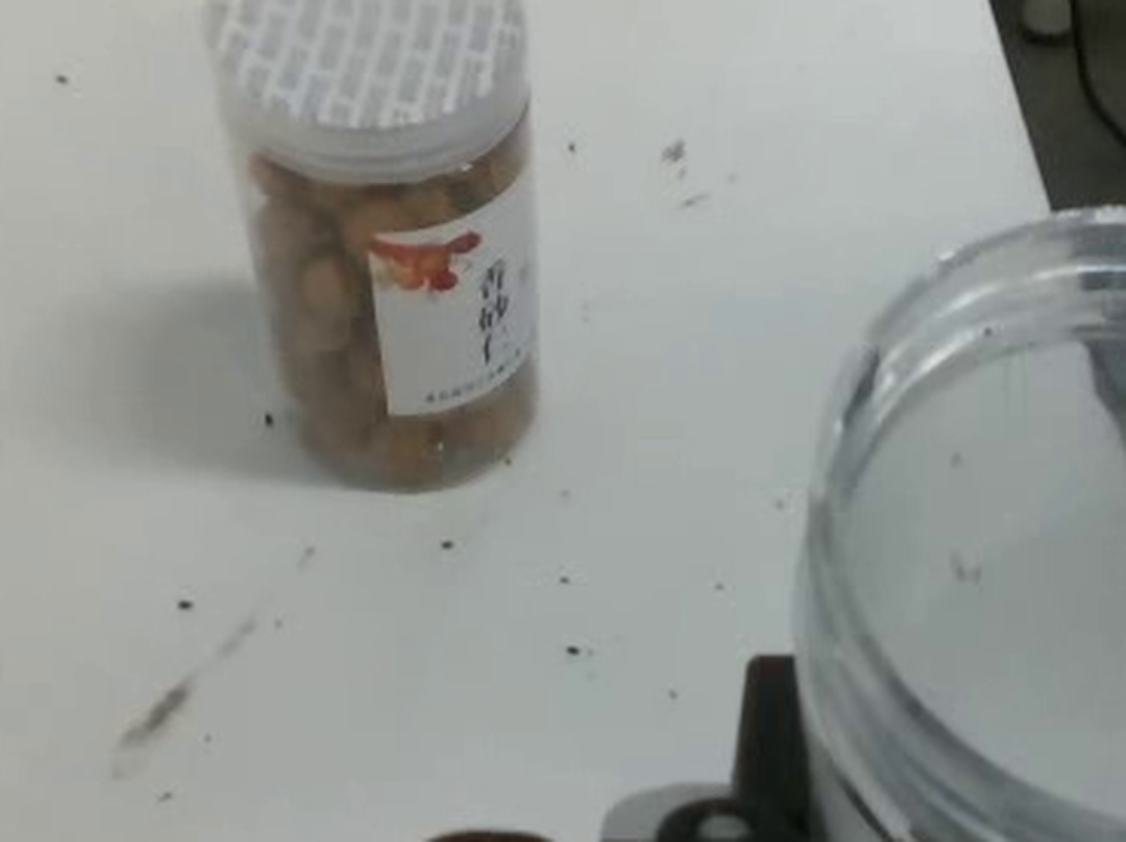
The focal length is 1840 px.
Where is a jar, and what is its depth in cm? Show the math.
Pixel: (367, 41)
Endpoints: (250, 231), (528, 173)
Span in the image = sqrt((528 - 250)^2 + (231 - 173)^2) = 284 px
True span: about 6.2 cm
Depth = focal length * true span / span in the image = 1840 * 6.2 / 284 = 40.2 cm
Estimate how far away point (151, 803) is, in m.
0.404
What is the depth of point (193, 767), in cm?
40.9
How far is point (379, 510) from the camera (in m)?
0.453
